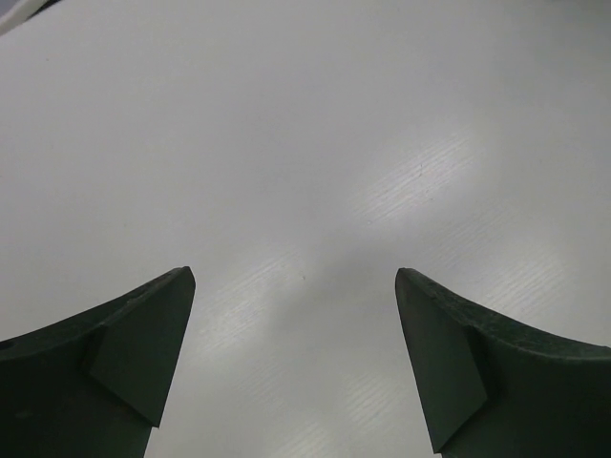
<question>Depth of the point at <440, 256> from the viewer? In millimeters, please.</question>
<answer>350 mm.</answer>
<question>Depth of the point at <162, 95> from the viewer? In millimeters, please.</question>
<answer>371 mm.</answer>
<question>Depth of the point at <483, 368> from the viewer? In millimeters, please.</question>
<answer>77 mm.</answer>
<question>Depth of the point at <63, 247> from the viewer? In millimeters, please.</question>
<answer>353 mm.</answer>
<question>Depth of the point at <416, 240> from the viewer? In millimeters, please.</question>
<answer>352 mm.</answer>
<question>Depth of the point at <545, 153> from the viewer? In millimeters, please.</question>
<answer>362 mm.</answer>
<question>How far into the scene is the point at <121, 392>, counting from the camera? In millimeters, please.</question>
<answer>93 mm.</answer>
